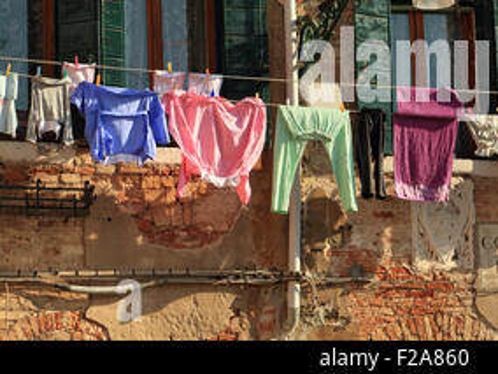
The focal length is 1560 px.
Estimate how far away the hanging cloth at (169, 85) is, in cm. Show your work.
Edge pixels: (152, 84), (185, 84)
True span ≈ 25.3 cm
Apparent span = 185 − 152 = 33 px
Depth = focal length × true span ÷ apparent span = 1560 × 25.3 ÷ 33 = 1196.0 cm
